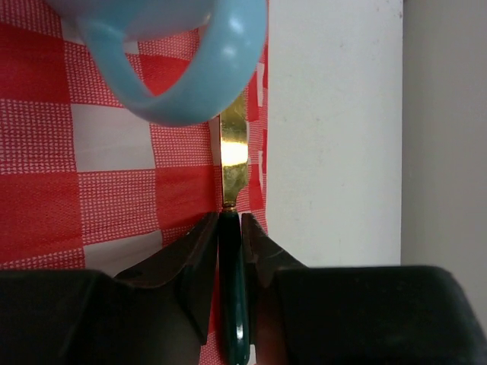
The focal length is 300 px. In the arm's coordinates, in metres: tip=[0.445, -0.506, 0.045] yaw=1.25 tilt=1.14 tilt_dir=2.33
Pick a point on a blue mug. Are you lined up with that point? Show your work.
Blue mug: pixel (190, 84)
Spot straight below the gripper: (233, 219)
Error right in the picture ≈ -0.070 m
Error up in the picture ≈ 0.033 m
Picture right, in the arm's axes = (cos(yaw), sin(yaw)) = (cos(1.25), sin(1.25)) = (0.315, 0.949)
Picture up, in the arm's axes = (-sin(yaw), cos(yaw)) = (-0.949, 0.315)
Move = error right * picture right + error up * picture up = -0.070 * (0.315, 0.949) + 0.033 * (-0.949, 0.315) = (-0.053, -0.056) m
New position = tip + move = (0.445, -0.506) + (-0.053, -0.056) = (0.392, -0.562) m
Length of the move = sqrt((-0.053)^2 + (-0.056)^2) = 0.077 m
Lined up (within 0.02 m)? 0.077 >= 0.02, so no
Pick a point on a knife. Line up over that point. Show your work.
Knife: pixel (233, 153)
Spot straight below the gripper: (233, 219)
Error right in the picture ≈ -0.003 m
Error up in the picture ≈ 0.033 m
Picture right, in the arm's axes = (cos(yaw), sin(yaw)) = (cos(1.25), sin(1.25)) = (0.315, 0.949)
Picture up, in the arm's axes = (-sin(yaw), cos(yaw)) = (-0.949, 0.315)
Move = error right * picture right + error up * picture up = -0.003 * (0.315, 0.949) + 0.033 * (-0.949, 0.315) = (-0.032, 0.008) m
New position = tip + move = (0.445, -0.506) + (-0.032, 0.008) = (0.413, -0.498) m
Length of the move = sqrt((-0.032)^2 + 0.008^2) = 0.033 m
Lined up before the move (within 0.02 m)? 0.033 >= 0.02, so no
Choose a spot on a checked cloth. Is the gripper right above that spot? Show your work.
Checked cloth: pixel (90, 153)
Spot straight below the gripper: (233, 219)
Error right in the picture ≈ -0.063 m
Error up in the picture ≈ 0.029 m
Picture right, in the arm's axes = (cos(yaw), sin(yaw)) = (cos(1.25), sin(1.25)) = (0.315, 0.949)
Picture up, in the arm's axes = (-sin(yaw), cos(yaw)) = (-0.949, 0.315)
Move = error right * picture right + error up * picture up = -0.063 * (0.315, 0.949) + 0.029 * (-0.949, 0.315) = (-0.047, -0.051) m
New position = tip + move = (0.445, -0.506) + (-0.047, -0.051) = (0.398, -0.557) m
Length of the move = sqrt((-0.047)^2 + (-0.051)^2) = 0.069 m
Lined up (within 0.02 m)? 0.069 >= 0.02, so no
